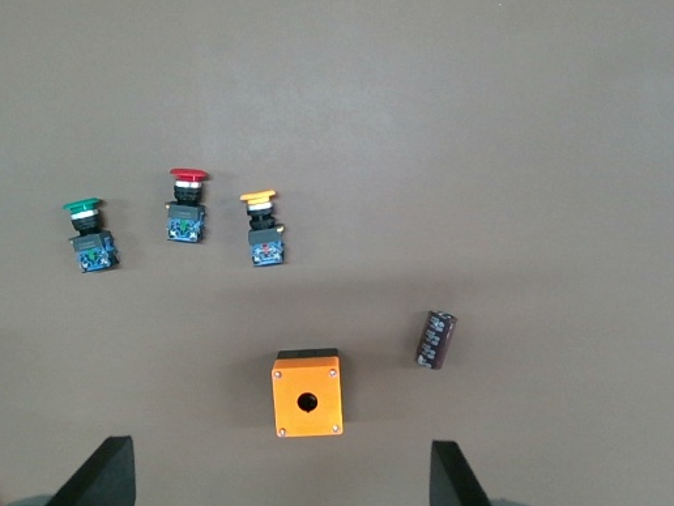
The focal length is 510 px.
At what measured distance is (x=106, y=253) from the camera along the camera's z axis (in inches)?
21.73

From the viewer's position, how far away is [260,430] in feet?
1.983

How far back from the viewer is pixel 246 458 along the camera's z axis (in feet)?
2.000

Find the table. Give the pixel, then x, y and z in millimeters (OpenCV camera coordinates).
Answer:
(281,455), at (-68, 249, 610)

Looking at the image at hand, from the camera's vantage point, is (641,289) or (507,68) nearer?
(507,68)

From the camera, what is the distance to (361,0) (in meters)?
0.536

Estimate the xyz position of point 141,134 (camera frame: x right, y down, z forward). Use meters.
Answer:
(-0.215, -0.131, 0.552)

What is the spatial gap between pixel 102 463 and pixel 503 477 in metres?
0.601

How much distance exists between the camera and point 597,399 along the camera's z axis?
1.984 ft

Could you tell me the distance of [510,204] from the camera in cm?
57.0

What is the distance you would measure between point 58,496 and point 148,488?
1.906 ft

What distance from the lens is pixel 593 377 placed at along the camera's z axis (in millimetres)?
600

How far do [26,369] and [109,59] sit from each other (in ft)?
1.230

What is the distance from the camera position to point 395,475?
615mm

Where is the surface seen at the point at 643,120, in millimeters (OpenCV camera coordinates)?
(332, -143, 559)

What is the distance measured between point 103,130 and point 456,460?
1.785ft
